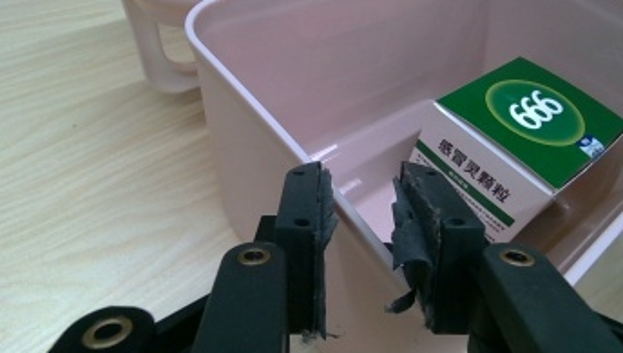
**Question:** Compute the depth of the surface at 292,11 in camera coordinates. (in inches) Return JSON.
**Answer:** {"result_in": 7.5}

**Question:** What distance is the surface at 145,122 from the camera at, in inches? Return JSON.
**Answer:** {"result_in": 11.4}

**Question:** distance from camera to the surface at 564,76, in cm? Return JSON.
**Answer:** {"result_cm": 24.5}

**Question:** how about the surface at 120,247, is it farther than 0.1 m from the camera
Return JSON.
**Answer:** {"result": true}

